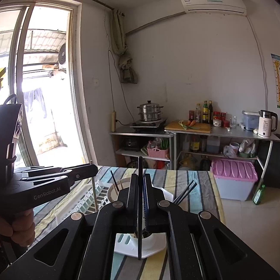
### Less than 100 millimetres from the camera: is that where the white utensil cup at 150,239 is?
Nope.

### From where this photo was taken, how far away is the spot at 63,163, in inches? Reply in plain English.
The spot at 63,163 lies at roughly 92.6 inches from the camera.

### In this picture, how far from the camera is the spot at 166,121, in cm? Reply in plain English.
The spot at 166,121 has a depth from the camera of 161.2 centimetres.

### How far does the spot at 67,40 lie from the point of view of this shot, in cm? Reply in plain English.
The camera is separated from the spot at 67,40 by 99.1 centimetres.

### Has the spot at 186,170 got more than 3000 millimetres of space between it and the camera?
Nope.

